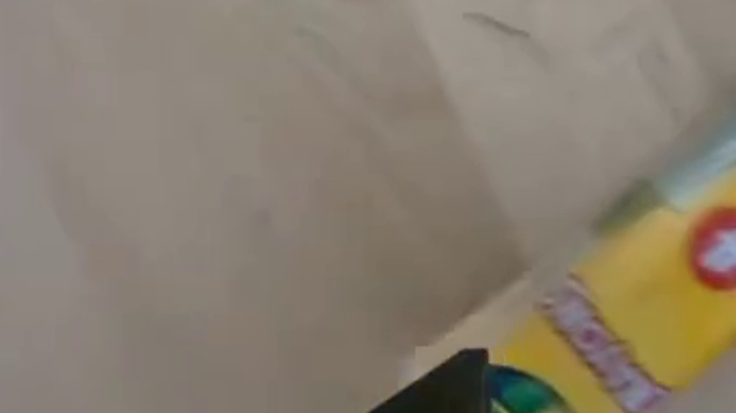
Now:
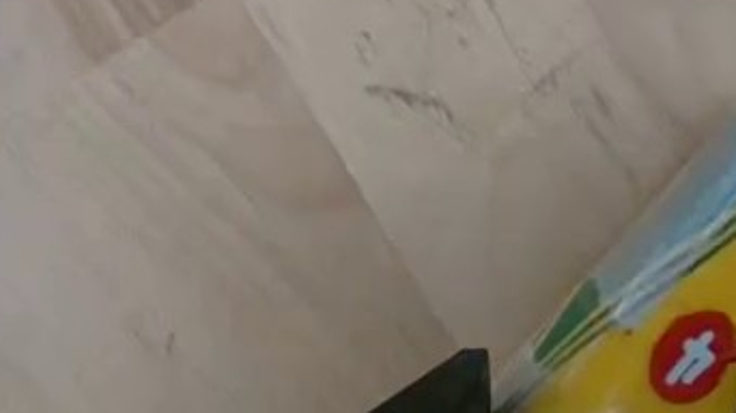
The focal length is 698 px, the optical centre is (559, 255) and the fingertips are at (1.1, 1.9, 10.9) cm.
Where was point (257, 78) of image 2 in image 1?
out of view
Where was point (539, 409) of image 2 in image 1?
[584, 274]
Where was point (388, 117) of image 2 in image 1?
[482, 40]
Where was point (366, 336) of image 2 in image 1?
[439, 219]
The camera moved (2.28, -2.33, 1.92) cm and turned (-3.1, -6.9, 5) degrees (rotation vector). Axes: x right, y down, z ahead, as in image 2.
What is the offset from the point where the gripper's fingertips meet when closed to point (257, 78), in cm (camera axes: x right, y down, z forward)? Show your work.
In image 1: out of view, so can't triangulate
Depth by eye ≈ 10.1 cm
Right of the camera = (x - centre x) · depth / focal length = (257 - 559) · 10.1 / 698 = -4.4 cm
Down from the camera = (y - centre y) · depth / focal length = (78 - 255) · 10.1 / 698 = -2.6 cm
Offset = (right, down, depth) - fingertips = (-4.4, -2.6, 10.1) - (1.1, 1.9, 10.9) = (-5.5, -4.5, -0.8) cm
Between the fingers? no
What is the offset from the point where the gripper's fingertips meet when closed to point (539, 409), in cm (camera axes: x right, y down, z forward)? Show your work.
In image 1: (584, 274)
Lens distortion: small
Corrected for the turn = (584, 274) rotated by (3.1, 6.9, -5) degrees = (669, 230)
Disparity in y = 230 - 409 = -179 px
Pixels from centre = 230 - 255 = -25 px
Depth = (focal length · move down - pixels from centre · move ahead) / disparity = (698 · (-2.33) - (-25) · 1.92) / (-179) = (-1626.34 - (-48)) / (-179) = -1578.34 / (-179) = 8.8 cm
Right of the camera = (x - centre x) · depth / focal length = (539 - 559) · 8.8 / 698 = -0.3 cm
Down from the camera = (y - centre y) · depth / focal length = (409 - 255) · 8.8 / 698 = 1.9 cm
Offset = (right, down, depth) - fingertips = (-0.3, 1.9, 8.8) - (1.1, 1.9, 10.9) = (-1.4, 0.0, -2.1) cm
Between the fingers? yes
